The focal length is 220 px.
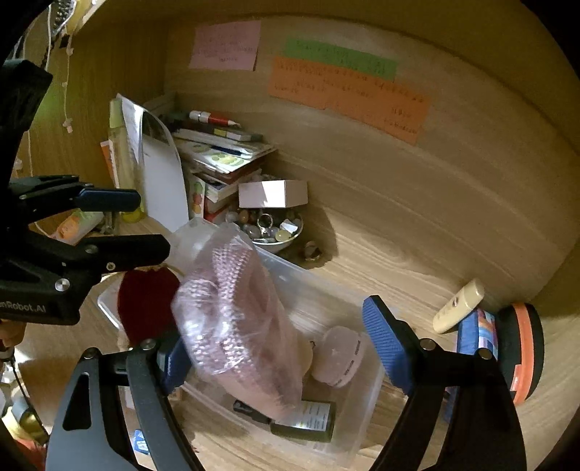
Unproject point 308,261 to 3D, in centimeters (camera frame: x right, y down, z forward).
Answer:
(3.3, 3.1, 33.9)

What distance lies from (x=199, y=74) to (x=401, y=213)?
1.299 ft

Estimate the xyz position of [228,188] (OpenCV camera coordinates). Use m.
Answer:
(-0.077, -0.068, 0.280)

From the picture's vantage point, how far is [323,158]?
285 millimetres

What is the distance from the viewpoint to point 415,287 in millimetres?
309

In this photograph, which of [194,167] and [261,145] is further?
[261,145]

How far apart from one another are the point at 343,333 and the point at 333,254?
6.93 inches

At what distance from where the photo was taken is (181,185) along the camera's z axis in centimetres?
26.0

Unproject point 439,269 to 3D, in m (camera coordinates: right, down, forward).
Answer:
(0.225, 0.041, 0.272)

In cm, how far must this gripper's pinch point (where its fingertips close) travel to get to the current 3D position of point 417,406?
9.4

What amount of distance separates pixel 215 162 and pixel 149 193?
163 mm

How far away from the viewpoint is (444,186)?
21.8cm

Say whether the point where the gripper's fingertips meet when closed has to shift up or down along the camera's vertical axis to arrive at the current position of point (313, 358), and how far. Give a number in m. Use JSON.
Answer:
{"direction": "down", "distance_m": 0.072}

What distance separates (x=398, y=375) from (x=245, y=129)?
0.351 m

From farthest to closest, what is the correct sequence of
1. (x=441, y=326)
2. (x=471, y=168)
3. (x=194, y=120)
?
(x=194, y=120)
(x=441, y=326)
(x=471, y=168)

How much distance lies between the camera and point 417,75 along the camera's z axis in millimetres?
165

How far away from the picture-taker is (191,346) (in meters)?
0.074

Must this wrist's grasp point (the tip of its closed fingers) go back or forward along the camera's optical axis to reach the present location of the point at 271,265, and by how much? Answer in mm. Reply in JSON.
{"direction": "forward", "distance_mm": 112}

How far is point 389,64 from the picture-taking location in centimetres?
17.4

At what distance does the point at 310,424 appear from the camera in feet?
0.436

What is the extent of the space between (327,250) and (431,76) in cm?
29.7

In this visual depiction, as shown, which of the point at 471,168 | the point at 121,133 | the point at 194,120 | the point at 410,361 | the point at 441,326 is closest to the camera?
the point at 410,361

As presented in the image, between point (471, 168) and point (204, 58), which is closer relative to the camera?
point (471, 168)

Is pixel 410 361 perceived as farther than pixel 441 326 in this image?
No

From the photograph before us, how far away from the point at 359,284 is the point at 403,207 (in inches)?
5.30

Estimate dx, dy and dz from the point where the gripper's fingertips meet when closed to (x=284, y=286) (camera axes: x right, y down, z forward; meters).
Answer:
(-0.004, 0.017, 0.126)

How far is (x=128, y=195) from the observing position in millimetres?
143
